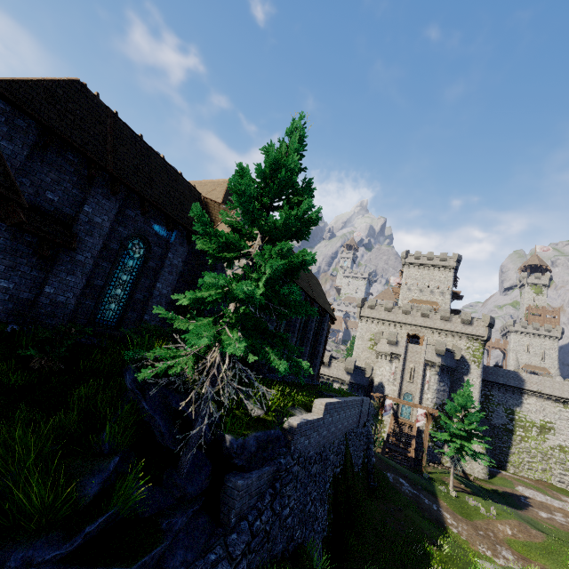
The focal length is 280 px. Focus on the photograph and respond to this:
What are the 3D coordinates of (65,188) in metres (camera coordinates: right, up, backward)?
(-7.23, 3.18, -9.39)

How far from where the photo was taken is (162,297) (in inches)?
515

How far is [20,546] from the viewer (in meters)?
3.62

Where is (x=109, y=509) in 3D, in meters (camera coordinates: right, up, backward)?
(-2.78, -3.59, -4.53)

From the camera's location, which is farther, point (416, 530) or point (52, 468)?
point (416, 530)

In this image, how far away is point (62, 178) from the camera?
9289 millimetres

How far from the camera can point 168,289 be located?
43.8 feet

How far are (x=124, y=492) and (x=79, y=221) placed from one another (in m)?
8.49

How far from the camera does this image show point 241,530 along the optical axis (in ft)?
22.4

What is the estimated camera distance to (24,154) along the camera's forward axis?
823cm

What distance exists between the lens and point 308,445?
11.1m

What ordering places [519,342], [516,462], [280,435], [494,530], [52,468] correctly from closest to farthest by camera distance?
[52,468]
[280,435]
[494,530]
[516,462]
[519,342]

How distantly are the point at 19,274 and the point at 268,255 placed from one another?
8001mm

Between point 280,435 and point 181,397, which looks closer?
point 181,397

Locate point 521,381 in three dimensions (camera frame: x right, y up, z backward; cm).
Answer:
(3961, -1628, -4756)

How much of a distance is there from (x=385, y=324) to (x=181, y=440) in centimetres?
4970

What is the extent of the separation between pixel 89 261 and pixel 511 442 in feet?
203

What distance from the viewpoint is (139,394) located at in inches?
257

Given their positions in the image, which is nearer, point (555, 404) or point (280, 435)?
point (280, 435)

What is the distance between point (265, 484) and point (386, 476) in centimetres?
2202

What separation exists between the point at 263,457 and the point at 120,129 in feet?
44.4

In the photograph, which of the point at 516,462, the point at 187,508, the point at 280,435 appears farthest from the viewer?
the point at 516,462

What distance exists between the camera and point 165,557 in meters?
5.32
